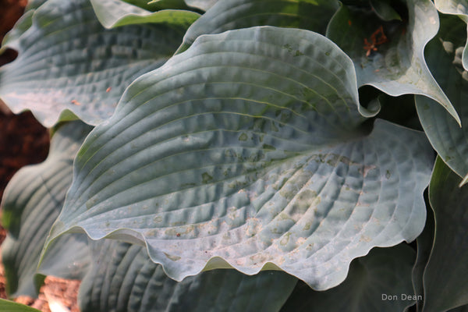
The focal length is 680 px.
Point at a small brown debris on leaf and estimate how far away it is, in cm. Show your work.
Position in the image: (374, 40)
Edges: (366, 55), (383, 27)
Size in the image = √((383 − 366)² + (55 − 27)²) = 33 px
Actual size ≈ 2.3 cm
Distance = focal length × actual size / size in the image = 680 × 2.3 / 33 = 47.4 cm
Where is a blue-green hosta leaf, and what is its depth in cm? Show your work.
Position in the image: (251, 164)
Edges: (76, 161), (432, 161)
Size in the image = 432 − 76 = 356 px
Actual size ≈ 22.7 cm
Distance = focal length × actual size / size in the image = 680 × 22.7 / 356 = 43.4 cm
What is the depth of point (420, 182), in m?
0.425
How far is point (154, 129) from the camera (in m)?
0.430
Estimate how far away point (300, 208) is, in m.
0.430
